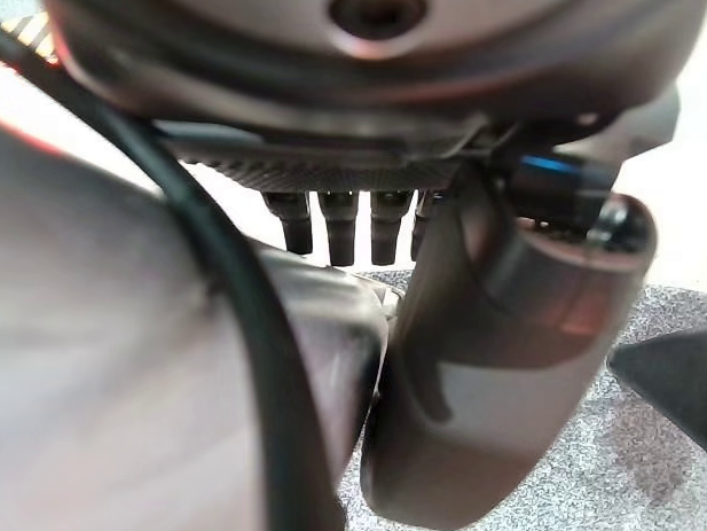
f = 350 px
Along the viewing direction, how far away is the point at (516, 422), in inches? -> 2.6 inches.
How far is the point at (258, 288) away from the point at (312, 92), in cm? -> 3.3 centimeters.
